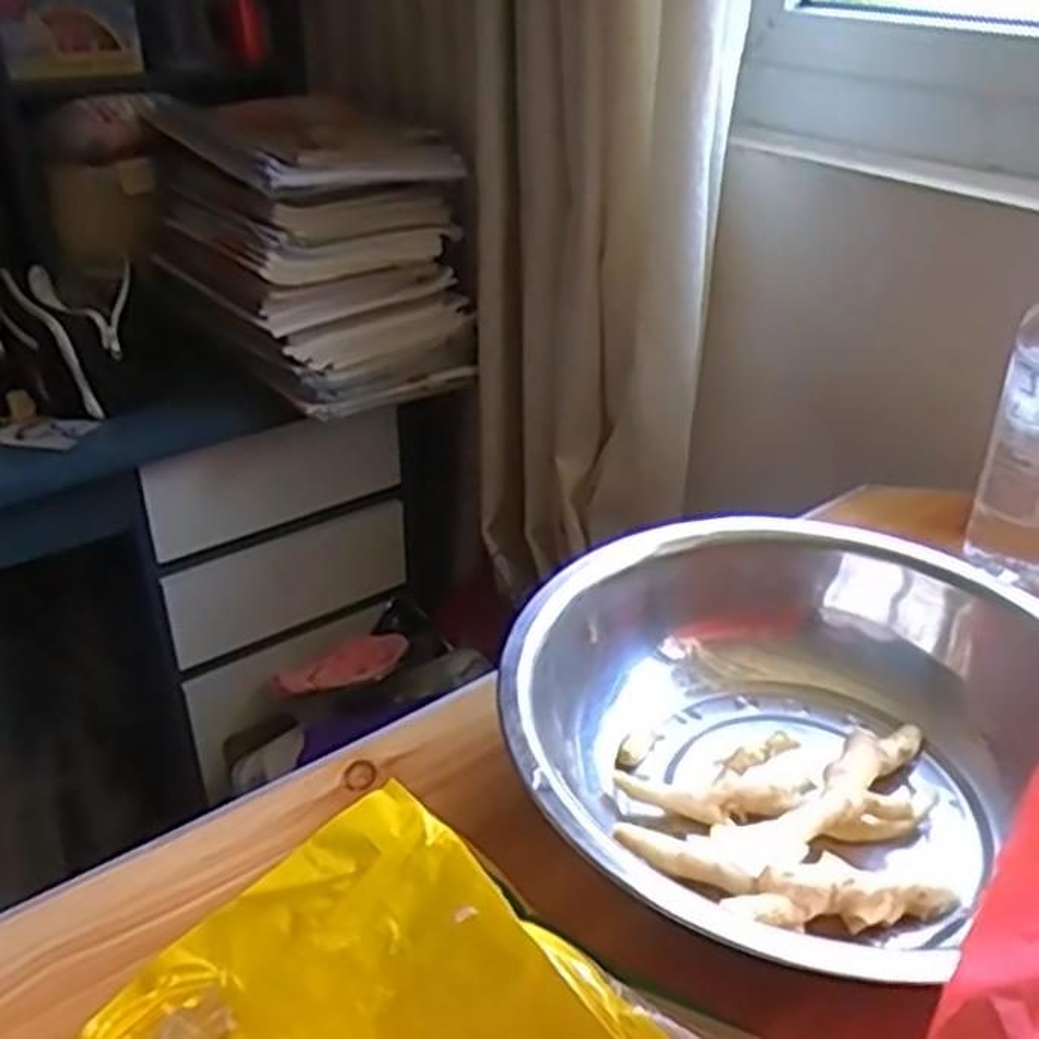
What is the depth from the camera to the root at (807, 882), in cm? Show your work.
Edges: (620, 843), (957, 893)
Real span parallel to the image plane ≈ 15.6 cm
Span in pixels = √((957 − 620)² + (893 − 843)²) = 341 px
Focal length ≈ 1030 px
Distance = focal length × real span / span in pixels = 1030 × 15.6 / 341 = 47.1 cm
